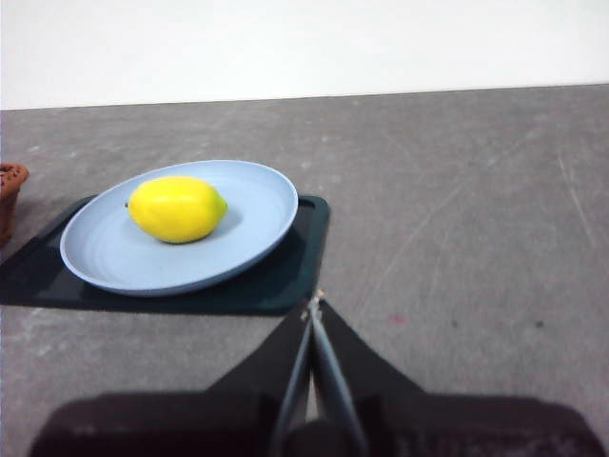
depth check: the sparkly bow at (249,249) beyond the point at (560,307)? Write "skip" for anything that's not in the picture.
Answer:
skip
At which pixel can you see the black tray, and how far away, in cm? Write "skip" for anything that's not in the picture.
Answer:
(277,276), 32.8 cm
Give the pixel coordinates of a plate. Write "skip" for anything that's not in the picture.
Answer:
(258,229)
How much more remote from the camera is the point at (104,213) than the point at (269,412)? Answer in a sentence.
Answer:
I'd say 33.5 cm.
